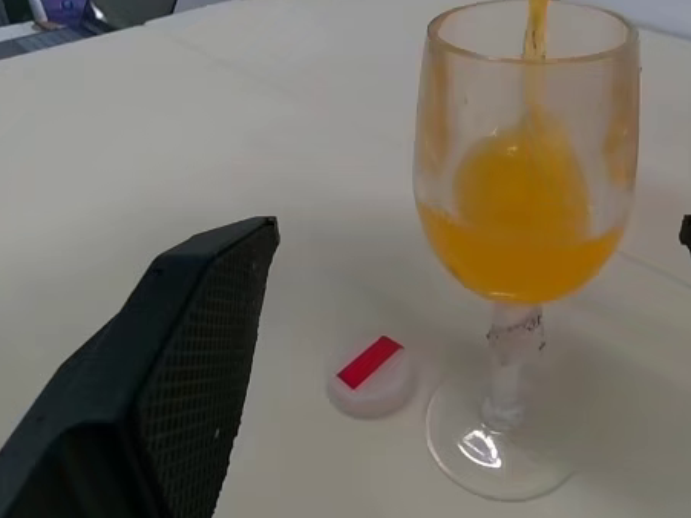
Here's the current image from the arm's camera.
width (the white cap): 4 cm
